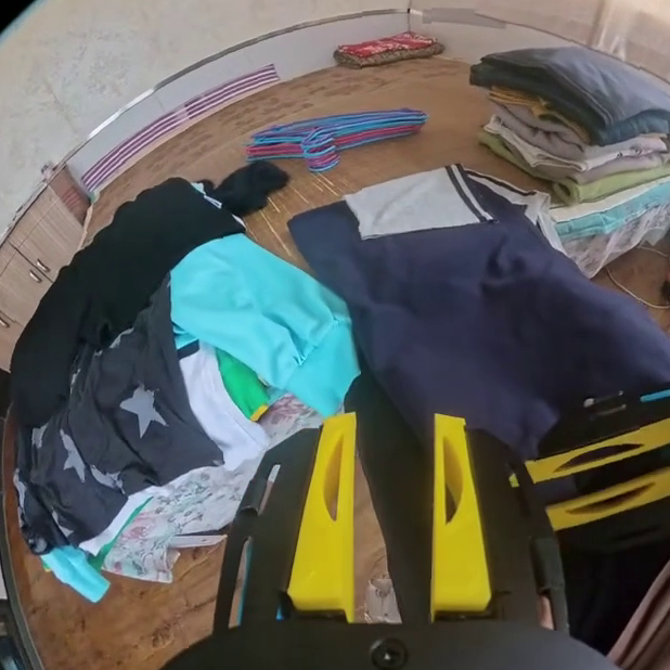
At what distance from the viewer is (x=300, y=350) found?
370 millimetres

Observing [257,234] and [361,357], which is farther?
[257,234]

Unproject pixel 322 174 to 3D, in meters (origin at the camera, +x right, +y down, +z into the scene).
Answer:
(-0.041, -0.369, 0.677)

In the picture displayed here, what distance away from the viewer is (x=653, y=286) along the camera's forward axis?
869 millimetres

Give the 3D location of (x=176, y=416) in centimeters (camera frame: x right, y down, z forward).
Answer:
(-19.8, 8.8, 34.7)

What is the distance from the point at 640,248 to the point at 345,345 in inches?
63.38

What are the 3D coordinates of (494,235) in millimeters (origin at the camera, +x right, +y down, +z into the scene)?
(233, -164, 424)

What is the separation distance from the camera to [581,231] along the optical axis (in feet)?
1.552

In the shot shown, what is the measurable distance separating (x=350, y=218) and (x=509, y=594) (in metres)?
0.538

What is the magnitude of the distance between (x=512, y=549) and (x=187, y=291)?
18.35 inches

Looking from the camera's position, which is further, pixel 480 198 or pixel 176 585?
pixel 176 585

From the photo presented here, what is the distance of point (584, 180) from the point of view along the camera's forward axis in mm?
438

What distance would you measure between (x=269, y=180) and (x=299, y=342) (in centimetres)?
45.9

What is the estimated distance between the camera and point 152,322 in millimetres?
402

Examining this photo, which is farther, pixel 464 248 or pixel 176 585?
pixel 176 585

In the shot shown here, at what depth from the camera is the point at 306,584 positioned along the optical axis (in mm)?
54

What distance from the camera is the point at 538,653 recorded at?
0.024m

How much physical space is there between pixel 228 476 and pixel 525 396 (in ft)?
1.611

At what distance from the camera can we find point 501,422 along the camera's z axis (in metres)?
0.251

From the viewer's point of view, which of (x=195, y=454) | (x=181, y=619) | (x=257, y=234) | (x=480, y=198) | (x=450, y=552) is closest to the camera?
(x=450, y=552)

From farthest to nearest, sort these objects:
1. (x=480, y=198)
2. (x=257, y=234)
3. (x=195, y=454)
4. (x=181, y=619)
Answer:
(x=181, y=619)
(x=257, y=234)
(x=480, y=198)
(x=195, y=454)

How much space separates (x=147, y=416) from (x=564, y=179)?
79.4cm

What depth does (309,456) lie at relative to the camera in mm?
95
